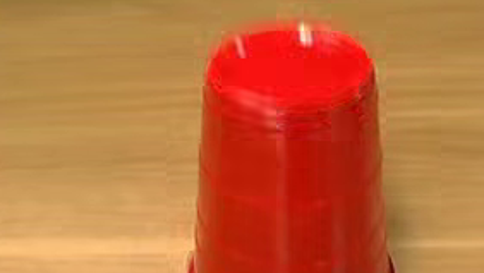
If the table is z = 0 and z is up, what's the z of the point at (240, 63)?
11.2 centimeters
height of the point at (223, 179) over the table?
8.0 centimeters
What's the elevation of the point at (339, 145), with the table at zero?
9.4 centimeters
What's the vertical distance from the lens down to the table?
23.8 centimeters
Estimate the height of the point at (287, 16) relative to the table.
0.0 centimeters
